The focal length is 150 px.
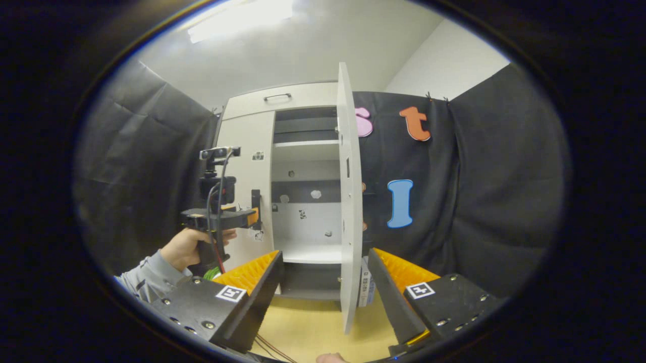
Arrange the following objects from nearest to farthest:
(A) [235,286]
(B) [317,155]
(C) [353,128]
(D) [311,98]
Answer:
(A) [235,286], (C) [353,128], (D) [311,98], (B) [317,155]

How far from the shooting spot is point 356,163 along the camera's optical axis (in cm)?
18.2

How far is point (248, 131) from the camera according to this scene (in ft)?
1.335

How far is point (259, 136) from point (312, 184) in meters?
0.325

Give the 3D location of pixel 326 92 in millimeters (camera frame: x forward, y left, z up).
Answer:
(394, -11, 385)

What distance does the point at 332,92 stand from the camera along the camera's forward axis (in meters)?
0.393

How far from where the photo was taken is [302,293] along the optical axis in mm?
417

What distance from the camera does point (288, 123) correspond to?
1.748 feet

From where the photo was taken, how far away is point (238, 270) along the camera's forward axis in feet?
0.296

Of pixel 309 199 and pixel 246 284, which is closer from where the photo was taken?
pixel 246 284

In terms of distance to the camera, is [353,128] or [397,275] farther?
[353,128]

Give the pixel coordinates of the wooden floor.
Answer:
(312,327)

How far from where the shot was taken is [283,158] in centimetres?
58.6

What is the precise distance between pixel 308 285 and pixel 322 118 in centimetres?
71.1

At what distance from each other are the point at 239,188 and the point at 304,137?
1.240ft

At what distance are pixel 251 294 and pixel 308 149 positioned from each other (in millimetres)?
501

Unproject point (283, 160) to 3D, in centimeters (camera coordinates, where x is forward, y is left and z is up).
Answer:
(61.8, 16.7, 16.1)

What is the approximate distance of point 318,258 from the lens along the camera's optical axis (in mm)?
433
